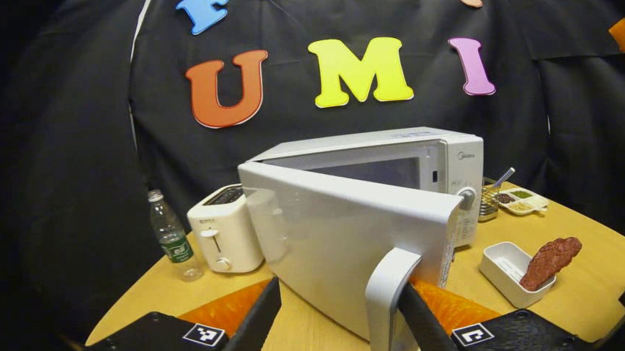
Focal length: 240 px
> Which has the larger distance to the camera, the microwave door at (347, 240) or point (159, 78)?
point (159, 78)
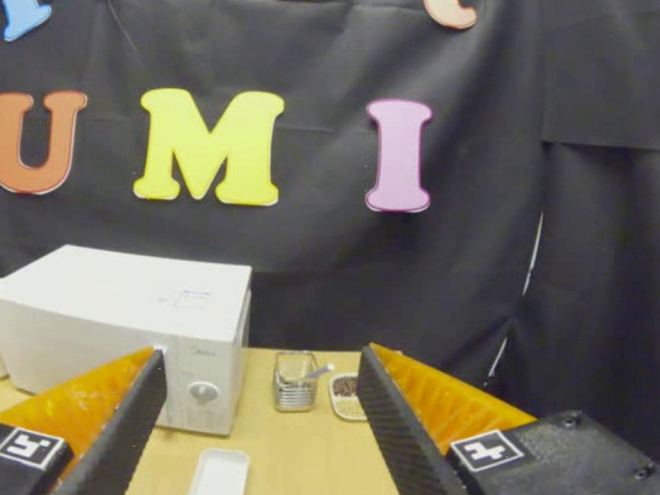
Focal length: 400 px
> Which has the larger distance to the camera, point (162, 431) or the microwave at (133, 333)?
point (162, 431)
